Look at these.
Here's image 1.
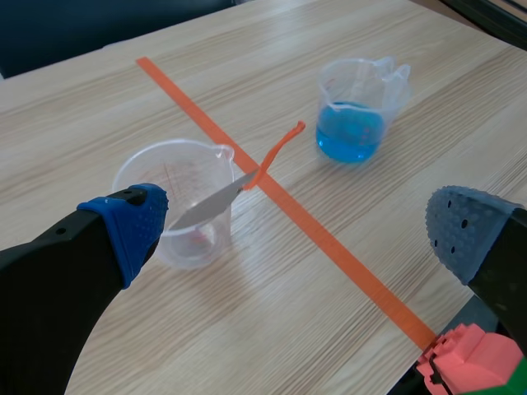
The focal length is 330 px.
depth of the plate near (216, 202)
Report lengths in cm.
23.5 centimetres
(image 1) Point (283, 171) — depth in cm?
37.8 centimetres
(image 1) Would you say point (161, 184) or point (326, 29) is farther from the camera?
point (326, 29)
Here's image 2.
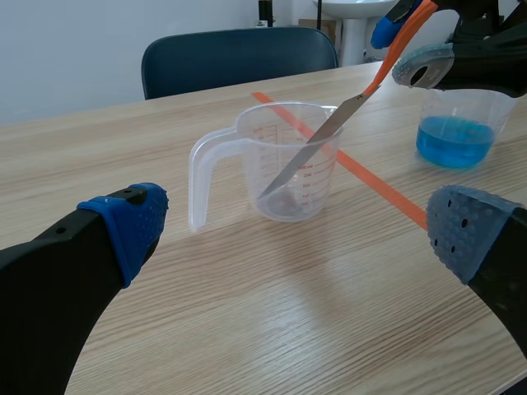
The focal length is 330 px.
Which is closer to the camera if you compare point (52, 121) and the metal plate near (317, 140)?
the metal plate near (317, 140)
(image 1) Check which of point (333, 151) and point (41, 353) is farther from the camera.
point (333, 151)
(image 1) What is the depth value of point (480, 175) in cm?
38.5 centimetres
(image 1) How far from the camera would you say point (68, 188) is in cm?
35.3 centimetres
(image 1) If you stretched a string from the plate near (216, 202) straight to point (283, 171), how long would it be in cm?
15.7 centimetres
